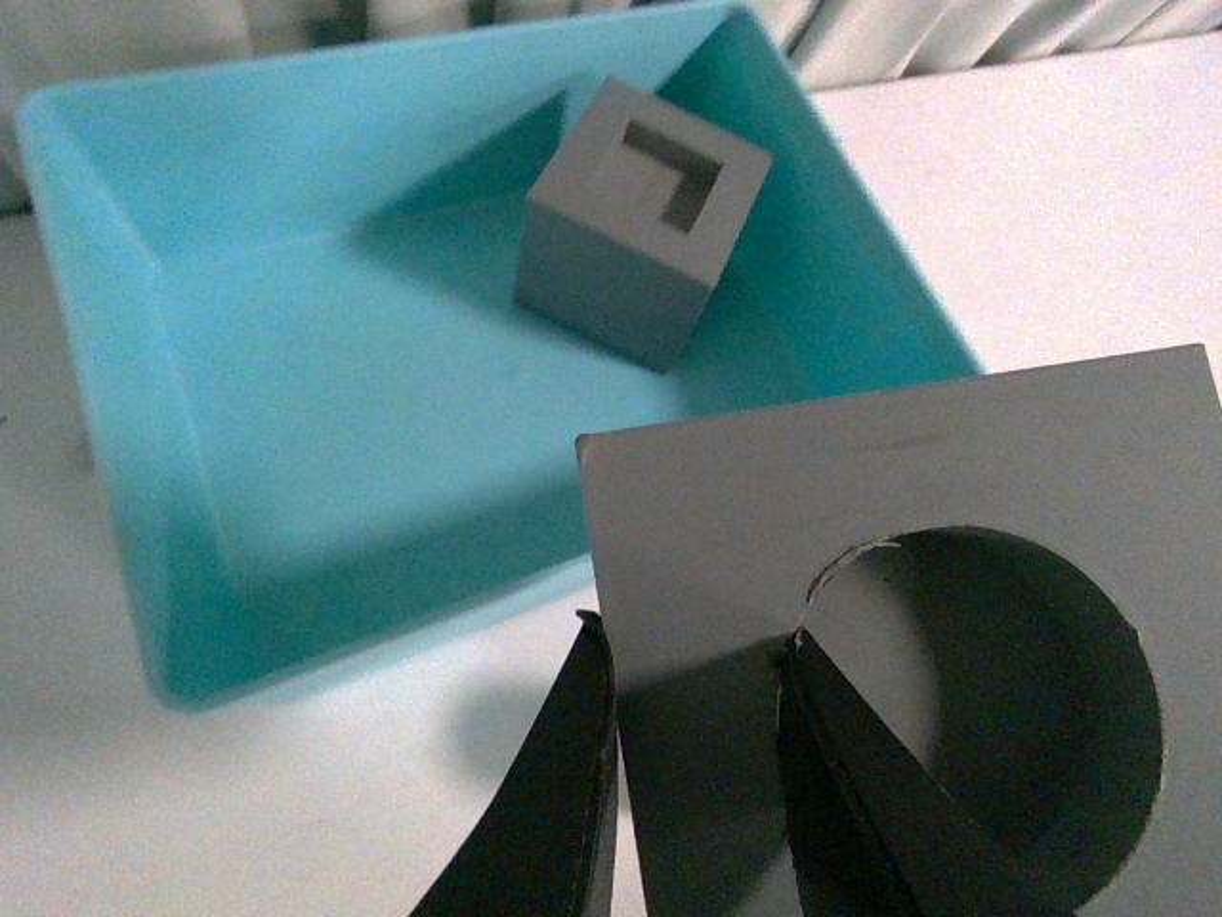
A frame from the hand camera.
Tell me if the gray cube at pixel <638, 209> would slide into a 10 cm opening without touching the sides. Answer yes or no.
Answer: Yes.
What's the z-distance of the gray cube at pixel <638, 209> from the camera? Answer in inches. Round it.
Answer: 13 in.
